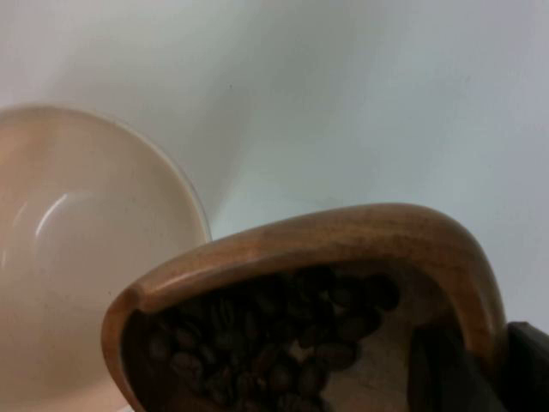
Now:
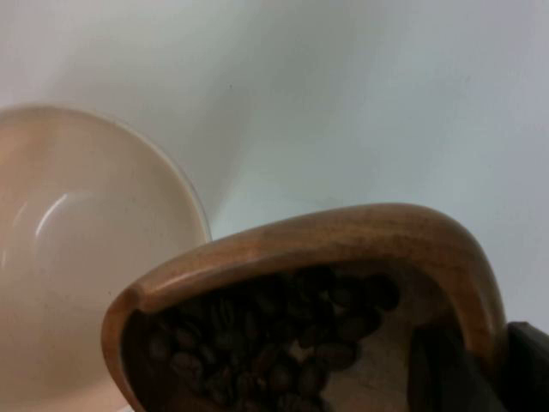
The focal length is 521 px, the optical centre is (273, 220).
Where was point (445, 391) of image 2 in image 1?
on the gripper
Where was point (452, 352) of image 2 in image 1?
on the gripper
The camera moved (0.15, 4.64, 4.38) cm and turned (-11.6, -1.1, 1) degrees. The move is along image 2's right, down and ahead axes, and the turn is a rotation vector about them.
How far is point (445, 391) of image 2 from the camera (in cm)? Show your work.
In image 1: it moves with the camera, so can't triangulate
Estimated depth ~ 8.8 cm
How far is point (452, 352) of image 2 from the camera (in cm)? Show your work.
In image 1: it moves with the camera, so can't triangulate
Estimated depth ~ 10.1 cm
